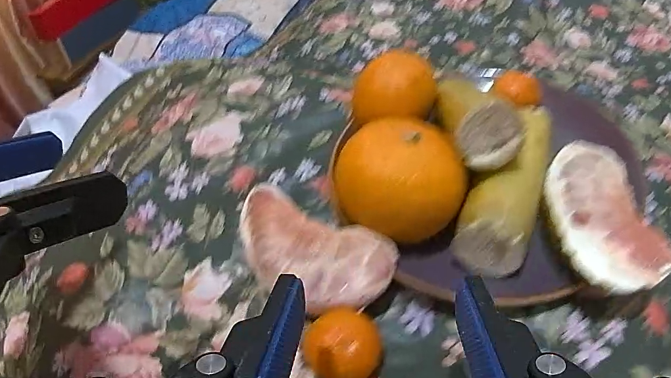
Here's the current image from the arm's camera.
How much is the distance from the orange at <401, 181> to the plate at <430, 270>? Tell me briefly. Around 4.8cm, point to point.
open gripper how much for the orange at <401, 181>? Tell me briefly. I'd estimate 6.4cm.
What's the distance to the plate from the camera position? Tell me briefly. The plate sits about 19.7cm away.
